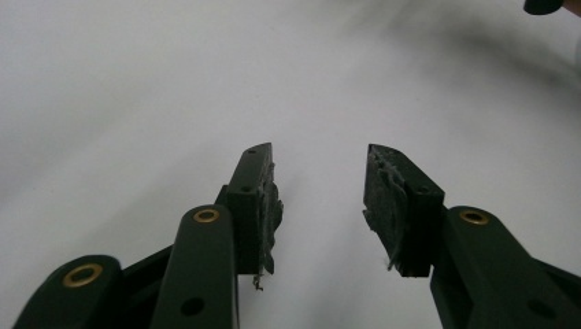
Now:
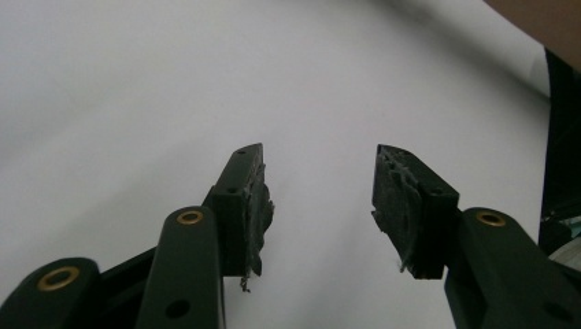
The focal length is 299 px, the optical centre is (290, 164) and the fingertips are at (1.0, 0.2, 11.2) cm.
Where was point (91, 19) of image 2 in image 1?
[124, 21]
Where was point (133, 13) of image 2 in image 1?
[161, 13]
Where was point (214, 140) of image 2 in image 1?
[228, 142]
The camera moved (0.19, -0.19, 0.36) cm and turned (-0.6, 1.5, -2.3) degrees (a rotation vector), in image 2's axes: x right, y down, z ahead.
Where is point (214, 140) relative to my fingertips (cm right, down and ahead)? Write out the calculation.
In image 1: (228, 142)
Lens distortion: small
With the camera's turn undone = (228, 142) rotated by (0.6, -1.5, 2.3) degrees = (221, 136)
Shift in x = 221 - 214 = 7 px, too small to triangulate
Depth ~ 15.7 cm
Right of the camera = (x - centre x) * depth / focal length = (214 - 290) * 15.7 / 299 = -4.0 cm
Down from the camera = (y - centre y) * depth / focal length = (140 - 164) * 15.7 / 299 = -1.3 cm
Offset = (right, down, depth) - fingertips = (-4.0, -1.3, 15.7) - (1.0, 0.2, 11.2) = (-5.0, -1.5, 4.5) cm
Is that point where the fingertips would close? no
